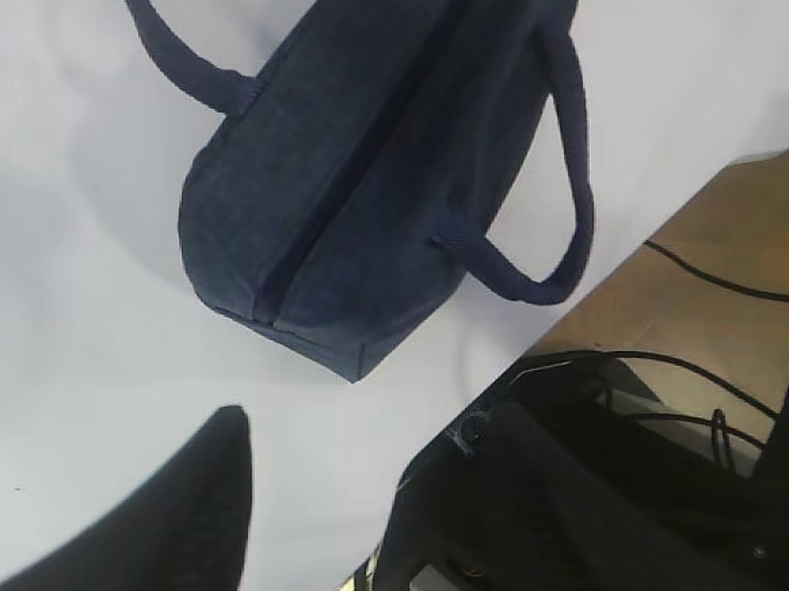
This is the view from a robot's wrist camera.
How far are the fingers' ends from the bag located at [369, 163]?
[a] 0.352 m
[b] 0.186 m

b

